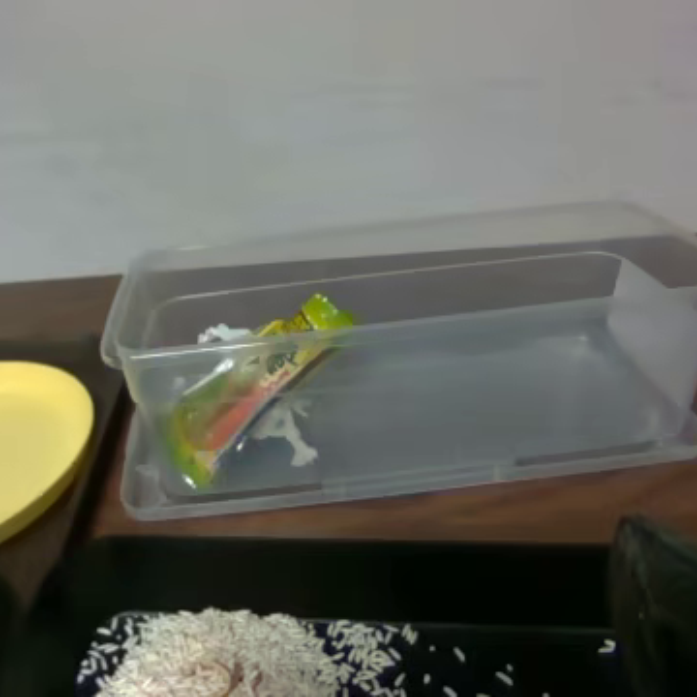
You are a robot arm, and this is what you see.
Query: sideways offset the snack wrapper vs gripper
Result: That's 3.4 cm to the left.
Query: how much further does the gripper need to advance to be level with the snack wrapper
Result: 21.9 cm ahead.
